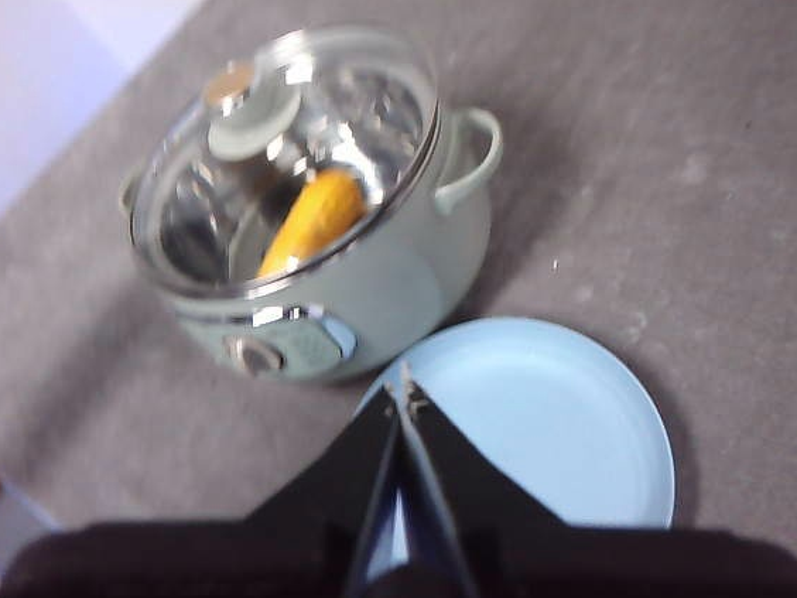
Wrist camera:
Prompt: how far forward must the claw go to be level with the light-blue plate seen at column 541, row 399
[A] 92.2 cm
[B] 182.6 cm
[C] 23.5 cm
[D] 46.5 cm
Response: C

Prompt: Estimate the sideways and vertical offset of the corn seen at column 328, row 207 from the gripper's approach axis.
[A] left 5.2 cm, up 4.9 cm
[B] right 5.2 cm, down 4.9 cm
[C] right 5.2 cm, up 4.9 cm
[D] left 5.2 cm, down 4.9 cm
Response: D

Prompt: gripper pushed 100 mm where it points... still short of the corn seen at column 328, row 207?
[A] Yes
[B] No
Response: A

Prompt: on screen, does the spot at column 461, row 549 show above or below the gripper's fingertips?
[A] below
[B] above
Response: A

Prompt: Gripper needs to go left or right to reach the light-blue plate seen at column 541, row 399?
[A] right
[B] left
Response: A

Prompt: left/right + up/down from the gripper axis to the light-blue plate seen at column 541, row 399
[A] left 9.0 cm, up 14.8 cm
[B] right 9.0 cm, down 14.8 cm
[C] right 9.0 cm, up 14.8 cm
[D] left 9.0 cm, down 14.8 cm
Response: B

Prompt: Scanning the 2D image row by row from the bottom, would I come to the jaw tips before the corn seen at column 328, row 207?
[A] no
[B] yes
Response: B

